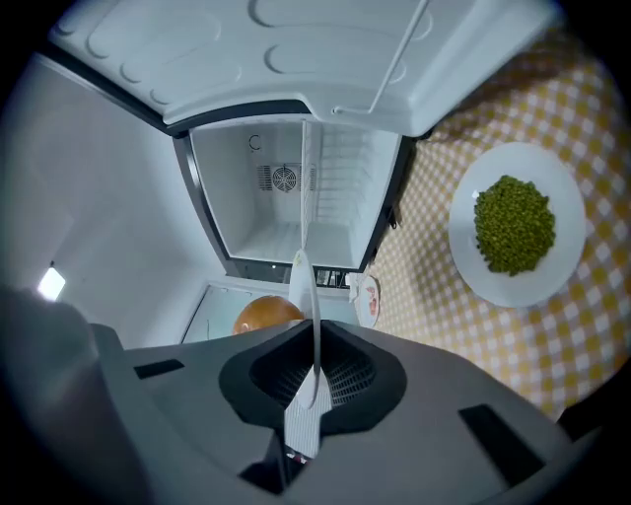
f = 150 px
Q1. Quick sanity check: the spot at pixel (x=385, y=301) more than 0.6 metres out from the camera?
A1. No

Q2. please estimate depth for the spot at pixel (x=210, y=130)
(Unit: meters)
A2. 0.237 metres

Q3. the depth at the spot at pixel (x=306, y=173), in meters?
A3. 0.327 metres

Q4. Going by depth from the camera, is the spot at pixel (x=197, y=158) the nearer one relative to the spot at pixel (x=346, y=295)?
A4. Yes

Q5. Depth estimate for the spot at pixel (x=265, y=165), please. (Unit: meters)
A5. 0.446 metres

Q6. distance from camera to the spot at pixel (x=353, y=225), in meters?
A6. 0.511 metres

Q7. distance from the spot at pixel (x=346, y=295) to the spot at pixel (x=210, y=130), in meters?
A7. 1.806 metres

